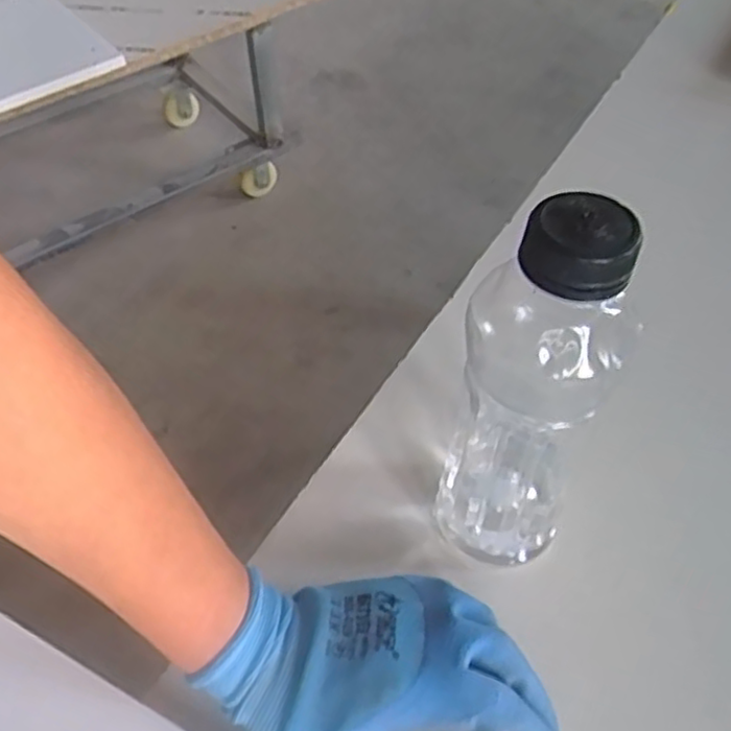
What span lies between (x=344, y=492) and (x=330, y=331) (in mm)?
1099

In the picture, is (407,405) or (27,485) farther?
(407,405)

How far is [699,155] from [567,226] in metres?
0.710

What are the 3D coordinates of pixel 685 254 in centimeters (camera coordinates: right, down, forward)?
(44.5, -15.5, 101.3)

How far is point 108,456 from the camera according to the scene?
288mm

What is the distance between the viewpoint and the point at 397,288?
163.6 cm

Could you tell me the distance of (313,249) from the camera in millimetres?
1709

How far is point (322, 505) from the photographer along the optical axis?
1.415 feet

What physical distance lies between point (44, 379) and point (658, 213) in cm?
90.2

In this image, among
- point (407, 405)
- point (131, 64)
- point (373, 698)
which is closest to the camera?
point (373, 698)

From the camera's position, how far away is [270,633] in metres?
0.338

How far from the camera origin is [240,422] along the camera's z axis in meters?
1.399

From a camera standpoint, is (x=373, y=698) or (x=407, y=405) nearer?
(x=373, y=698)

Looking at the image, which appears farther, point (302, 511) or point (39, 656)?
point (302, 511)

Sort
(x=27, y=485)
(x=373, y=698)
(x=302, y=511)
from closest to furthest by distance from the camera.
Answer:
(x=27, y=485) → (x=373, y=698) → (x=302, y=511)

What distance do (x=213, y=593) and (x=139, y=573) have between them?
0.034 meters

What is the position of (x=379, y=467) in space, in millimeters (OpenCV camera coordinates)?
(9, 63, 449)

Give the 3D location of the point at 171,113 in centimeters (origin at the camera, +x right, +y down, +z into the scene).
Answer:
(-53.1, -69.2, 199.9)

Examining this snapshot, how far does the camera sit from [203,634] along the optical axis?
12.54 inches

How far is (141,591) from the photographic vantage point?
1.000 ft

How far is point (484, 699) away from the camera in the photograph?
0.312m

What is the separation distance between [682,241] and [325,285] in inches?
31.31

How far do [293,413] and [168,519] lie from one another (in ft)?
3.533
